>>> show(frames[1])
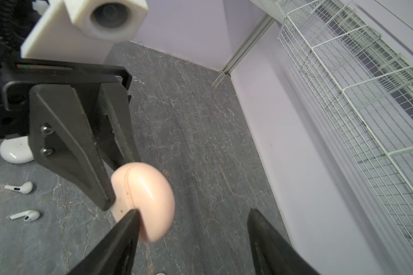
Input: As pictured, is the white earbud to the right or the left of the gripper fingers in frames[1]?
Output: left
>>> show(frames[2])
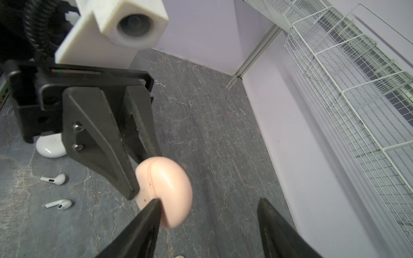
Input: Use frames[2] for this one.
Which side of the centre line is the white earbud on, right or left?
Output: left
